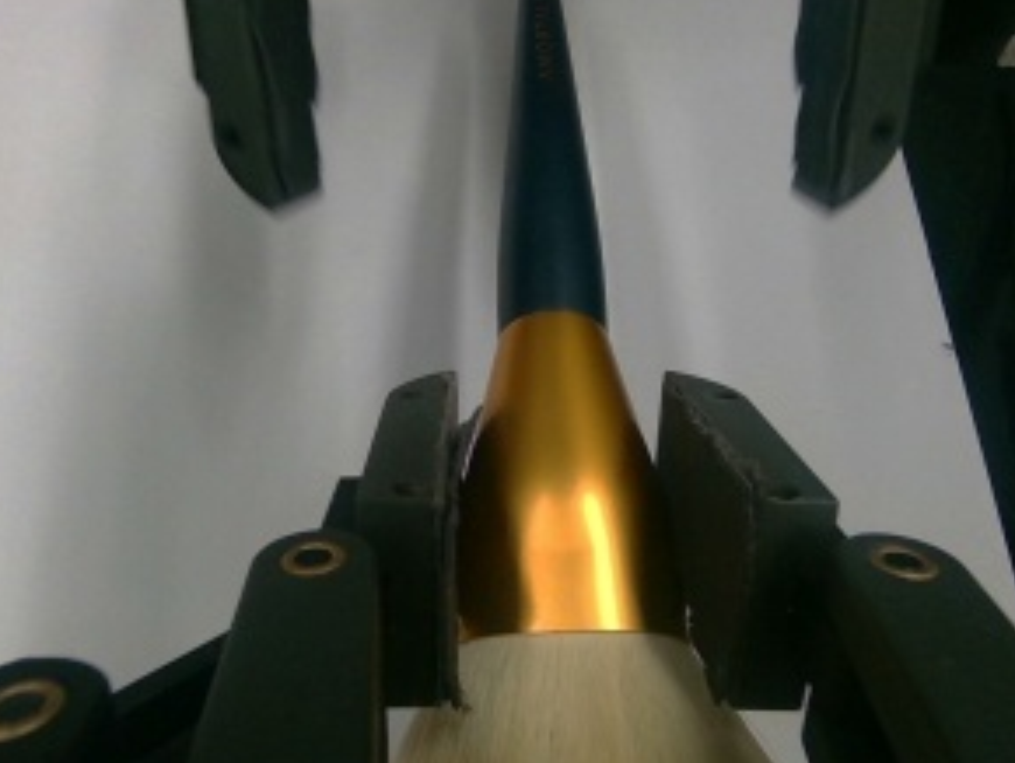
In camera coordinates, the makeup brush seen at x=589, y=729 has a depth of 63 millimeters.
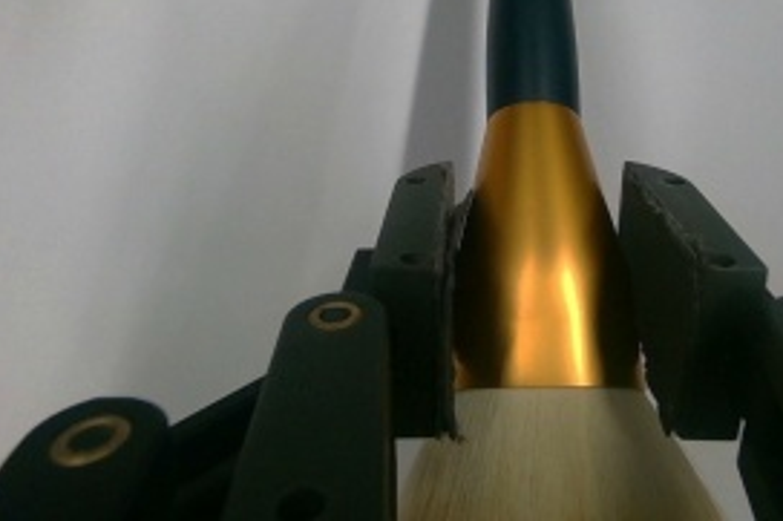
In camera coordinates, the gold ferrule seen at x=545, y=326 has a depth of 73 millimeters.
